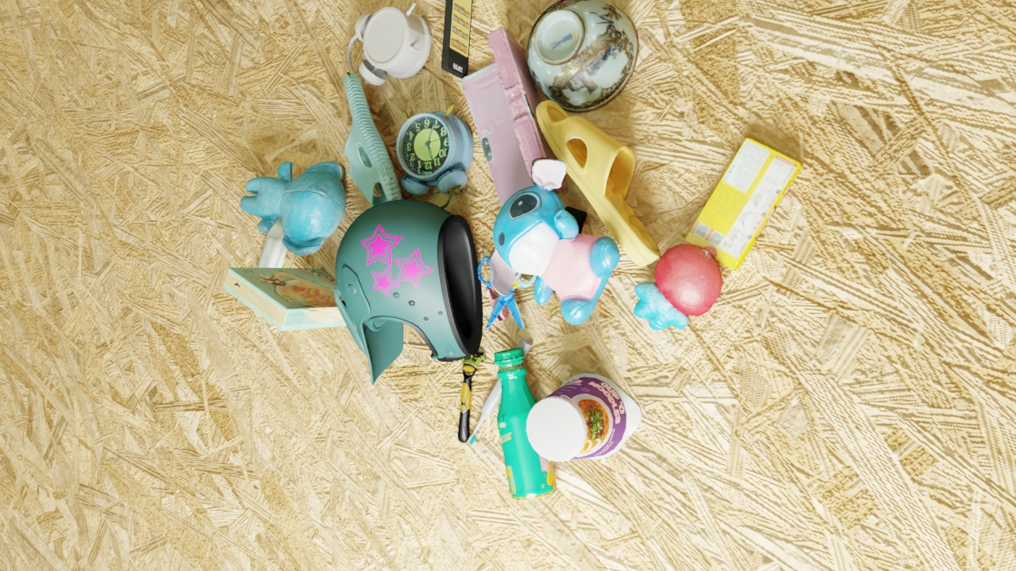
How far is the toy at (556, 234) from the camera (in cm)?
96.7
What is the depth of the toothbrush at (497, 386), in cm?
109.2
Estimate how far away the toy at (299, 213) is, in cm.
123.7
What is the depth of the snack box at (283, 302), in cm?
116.6
